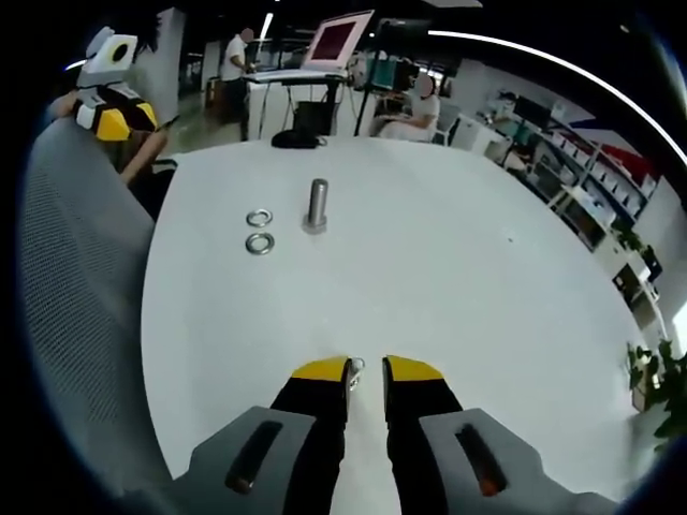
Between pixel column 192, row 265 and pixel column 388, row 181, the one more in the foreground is pixel column 192, row 265.
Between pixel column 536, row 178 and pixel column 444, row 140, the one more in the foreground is pixel column 444, row 140.
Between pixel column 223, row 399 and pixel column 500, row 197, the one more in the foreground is pixel column 223, row 399.
